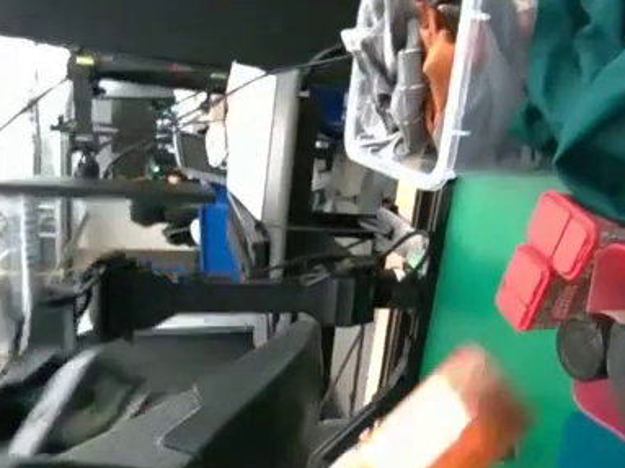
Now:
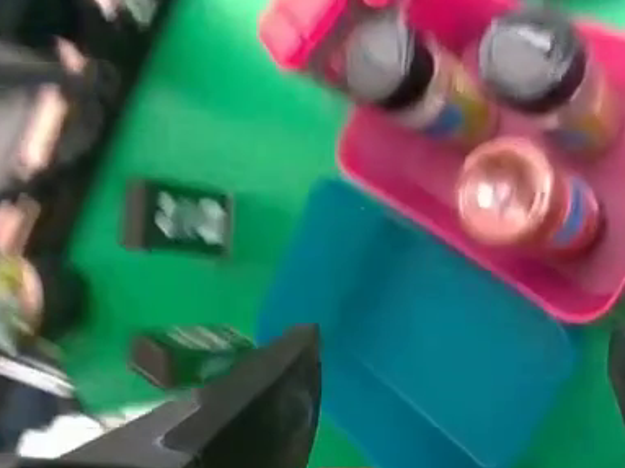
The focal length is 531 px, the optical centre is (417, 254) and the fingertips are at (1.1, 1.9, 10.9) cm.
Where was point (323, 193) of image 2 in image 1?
[575, 423]
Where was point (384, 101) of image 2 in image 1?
[591, 378]
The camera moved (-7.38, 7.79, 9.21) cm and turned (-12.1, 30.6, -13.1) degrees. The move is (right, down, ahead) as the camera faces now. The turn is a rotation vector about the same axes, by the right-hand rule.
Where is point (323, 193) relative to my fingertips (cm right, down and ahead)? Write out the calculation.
In image 1: (575, 423)
Lens distortion: small
Without the rotation = (575, 423) rotated by (12.1, -30.6, 13.1) degrees = (257, 302)
Disparity in y = 302 - 193 = 109 px
Pixels from centre = 302 - 254 = 48 px
Depth = (focal length * move down - pixels from centre * move ahead) / disparity = (531 * 7.79 - 48 * 9.21) / 109 = (4136.49 - 442.08) / 109 = 3694.41 / 109 = 33.9 cm
Right of the camera = (x - centre x) * depth / focal length = (323 - 417) * 33.9 / 531 = -6.0 cm
Down from the camera = (y - centre y) * depth / focal length = (193 - 254) * 33.9 / 531 = -3.9 cm
From the fingertips = (right, down, depth) - fingertips = (-6.0, -3.9, 33.9) - (1.1, 1.9, 10.9) = (-7.1, -5.8, 23.0) cm
Is that point where the fingertips would close? no
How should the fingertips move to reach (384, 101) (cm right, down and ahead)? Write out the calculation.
In image 1: (591, 378)
Lens distortion: small
Without the rotation = (591, 378) rotated by (12.1, -30.6, 13.1) degrees = (282, 263)
Disparity in y = 263 - 101 = 162 px
Pixels from centre = 263 - 254 = 9 px
Depth = (focal length * move down - pixels from centre * move ahead) / disparity = (531 * 7.79 - 9 * 9.21) / 162 = (4136.49 - 82.89) / 162 = 4053.6 / 162 = 25.0 cm
Right of the camera = (x - centre x) * depth / focal length = (384 - 417) * 25.0 / 531 = -1.6 cm
Down from the camera = (y - centre y) * depth / focal length = (101 - 254) * 25.0 / 531 = -7.2 cm
From the fingertips = (right, down, depth) - fingertips = (-1.6, -7.2, 25.0) - (1.1, 1.9, 10.9) = (-2.7, -9.1, 14.1) cm
Is that point where the fingertips would close? no
